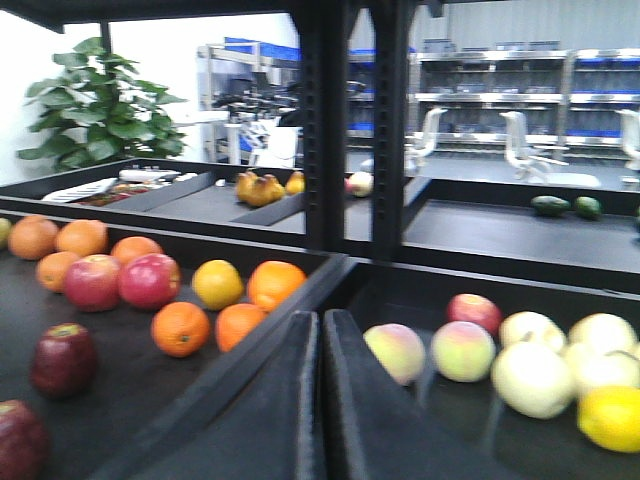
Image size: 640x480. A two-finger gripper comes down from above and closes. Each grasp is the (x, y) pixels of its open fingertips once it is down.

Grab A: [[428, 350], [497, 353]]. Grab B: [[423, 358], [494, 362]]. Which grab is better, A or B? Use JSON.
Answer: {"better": "A", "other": "slips"}

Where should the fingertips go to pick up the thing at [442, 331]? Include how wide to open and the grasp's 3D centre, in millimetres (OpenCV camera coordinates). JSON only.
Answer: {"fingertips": [[426, 346], [499, 358]], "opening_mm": 90, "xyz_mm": [188, 166, 647]}

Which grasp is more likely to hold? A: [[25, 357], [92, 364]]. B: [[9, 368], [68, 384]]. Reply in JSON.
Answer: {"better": "A", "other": "slips"}

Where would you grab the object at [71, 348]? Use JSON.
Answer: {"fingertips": [[24, 370], [99, 342]]}

